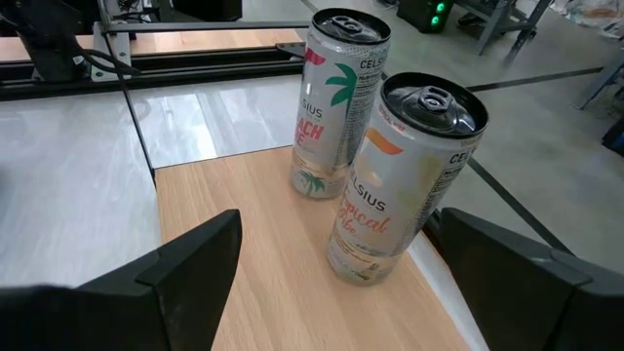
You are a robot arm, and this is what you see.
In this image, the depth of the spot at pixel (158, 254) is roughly 7.1 cm.
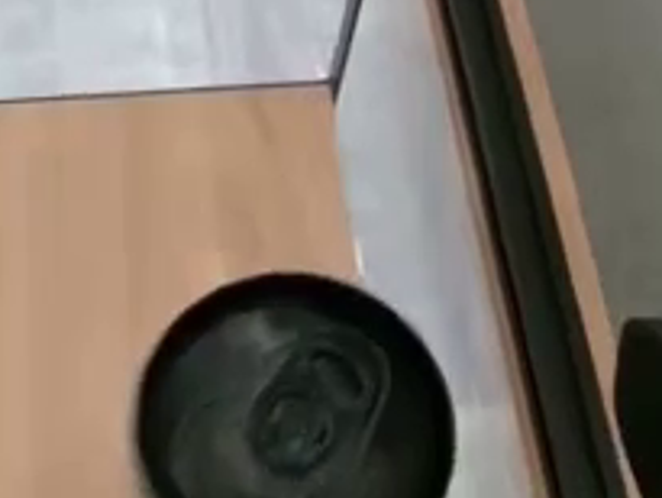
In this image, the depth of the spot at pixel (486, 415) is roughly 39.7 cm.
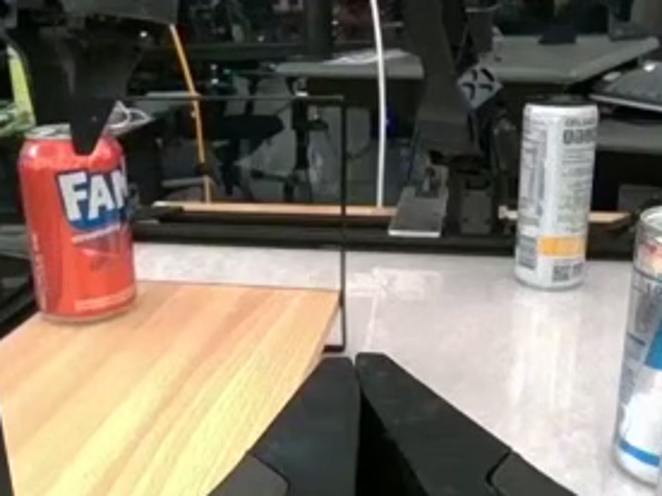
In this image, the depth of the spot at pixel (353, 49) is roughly 127.2 cm.
